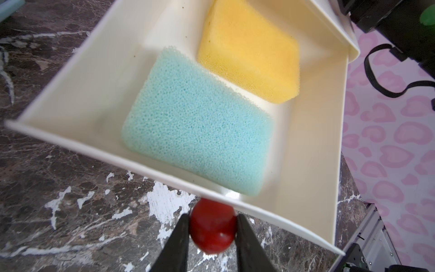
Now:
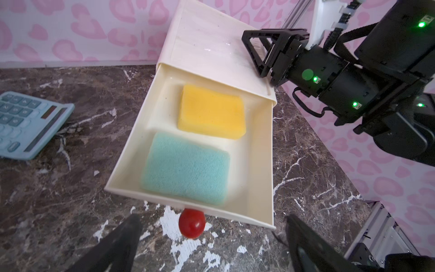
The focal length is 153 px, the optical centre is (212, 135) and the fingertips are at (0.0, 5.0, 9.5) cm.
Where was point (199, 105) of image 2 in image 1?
[239, 28]
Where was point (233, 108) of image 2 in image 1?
[285, 53]
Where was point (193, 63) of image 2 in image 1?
out of view
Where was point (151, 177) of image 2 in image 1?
[146, 129]
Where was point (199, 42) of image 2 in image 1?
out of view
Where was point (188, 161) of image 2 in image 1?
[214, 116]
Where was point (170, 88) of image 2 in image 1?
out of view
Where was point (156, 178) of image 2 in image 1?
[156, 133]
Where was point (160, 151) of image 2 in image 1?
[168, 83]
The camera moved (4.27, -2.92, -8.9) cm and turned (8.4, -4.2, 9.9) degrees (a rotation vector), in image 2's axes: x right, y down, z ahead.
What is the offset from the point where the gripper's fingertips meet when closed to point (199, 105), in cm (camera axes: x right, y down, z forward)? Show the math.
In image 1: (239, 28)
Lens distortion: small
Without the rotation = (239, 28) rotated by (-8.4, 4.2, -9.9) degrees = (232, 54)
Parallax in y = 54 - 105 = -51 px
Pixels from centre = 54 - 135 = -81 px
Depth = (focal length * move down - pixels from centre * move ahead) / parallax = (153 * (-2.92) - (-81) * (-8.9)) / (-51) = (-446.76 - 720.9) / (-51) = -1167.66 / (-51) = 22.9 cm
Right of the camera ≈ -2.0 cm
Down from the camera ≈ -4.3 cm
Offset = (right, down, depth) - fingertips = (-2.0, -4.3, 22.9) - (0.0, 5.0, 9.5) = (-2.0, -9.3, 13.4) cm
Would closing now pinch that exact spot? no
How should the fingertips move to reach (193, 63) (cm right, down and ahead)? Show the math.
In image 1: out of view, so can't triangulate
Depth by eye ≈ 21.8 cm
Right of the camera ≈ -2.7 cm
Down from the camera ≈ -9.7 cm
Offset = (right, down, depth) - fingertips = (-2.7, -9.7, 21.8) - (0.0, 5.0, 9.5) = (-2.7, -14.7, 12.3) cm
Would closing now pinch that exact spot? no
